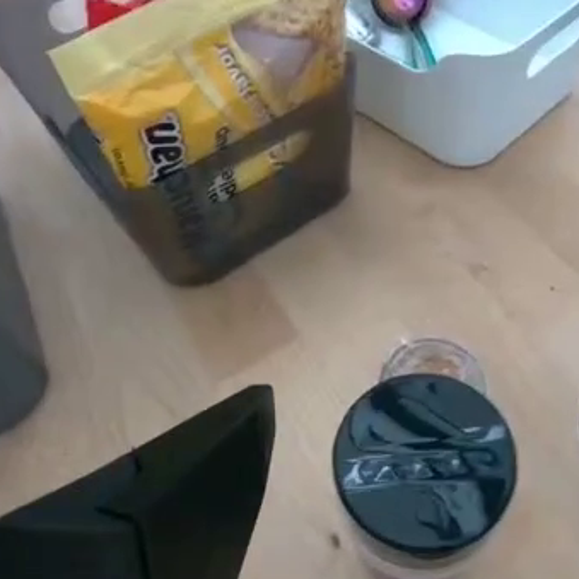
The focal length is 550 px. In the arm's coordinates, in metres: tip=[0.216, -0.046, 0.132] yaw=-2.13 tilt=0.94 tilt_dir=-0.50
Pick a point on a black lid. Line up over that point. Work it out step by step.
Black lid: pixel (422, 465)
Spot straight below the gripper: (427, 468)
Error right in the image ≈ -0.001 m
Error up in the image ≈ 0.001 m
Image right, in the arm's axes = (cos(yaw), sin(yaw)) = (cos(-2.13), sin(-2.13)) = (-0.531, -0.848)
Image up, in the arm's axes = (-sin(yaw), cos(yaw)) = (0.848, -0.531)
Move = error right * image right + error up * image up = -0.001 * (-0.531, -0.848) + 0.001 * (0.848, -0.531) = (0.001, 0.000) m
New position = tip + move = (0.216, -0.046) + (0.001, 0.000) = (0.217, -0.046) m
Length of the move = sqrt(0.001^2 + 0.000^2) = 0.001 m
Already lined up (within 0.02 m)? 0.001 < 0.02, so yes
